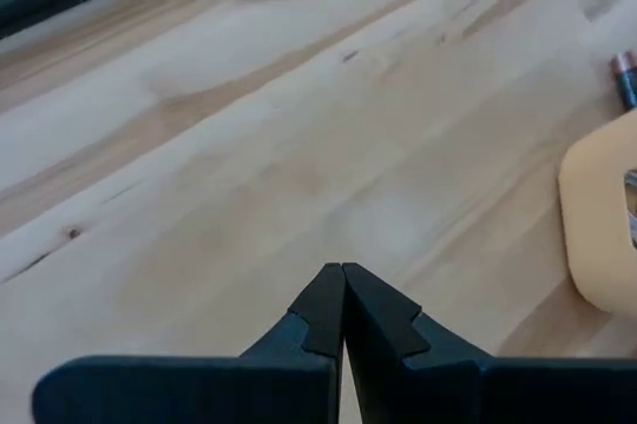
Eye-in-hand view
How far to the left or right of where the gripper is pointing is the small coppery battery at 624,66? That's 24.0cm right.
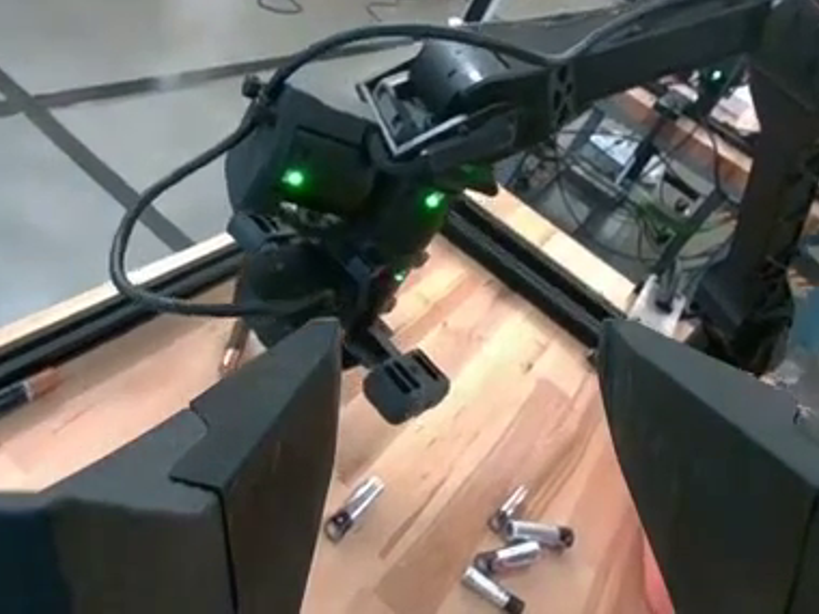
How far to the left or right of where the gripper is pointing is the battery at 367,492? That's 4.5cm left.
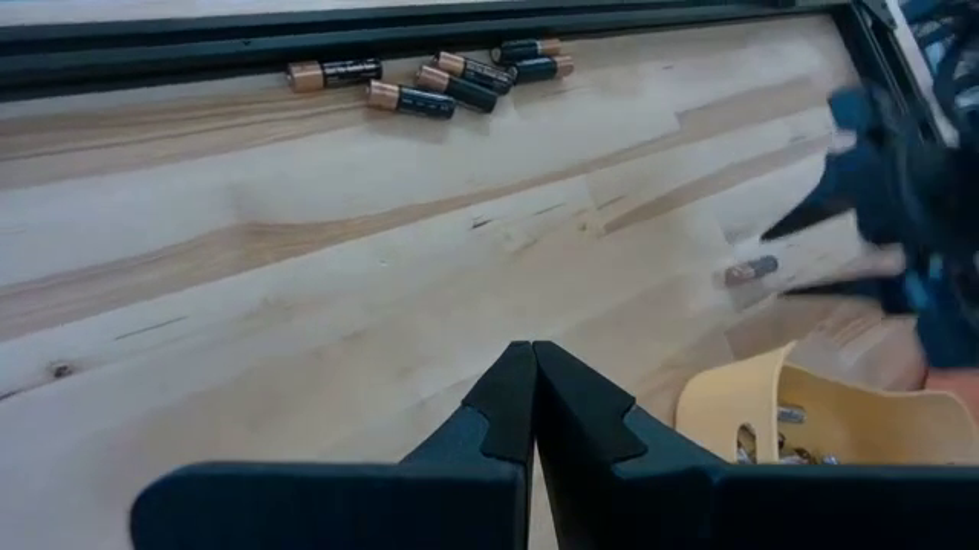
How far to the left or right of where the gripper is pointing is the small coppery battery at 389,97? That's 6.7cm left.
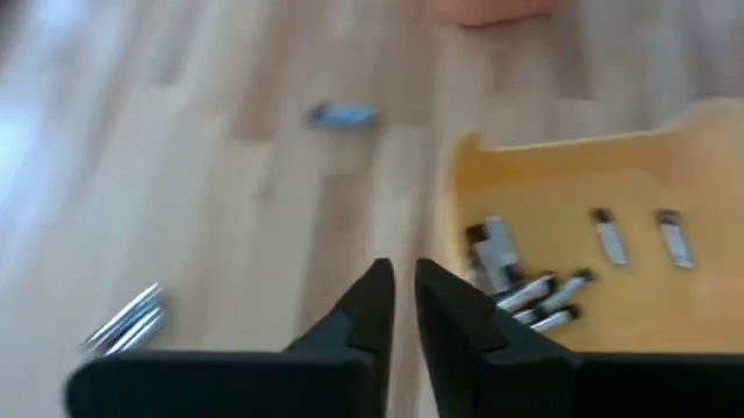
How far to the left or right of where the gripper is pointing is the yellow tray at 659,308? That's 19.4cm right.
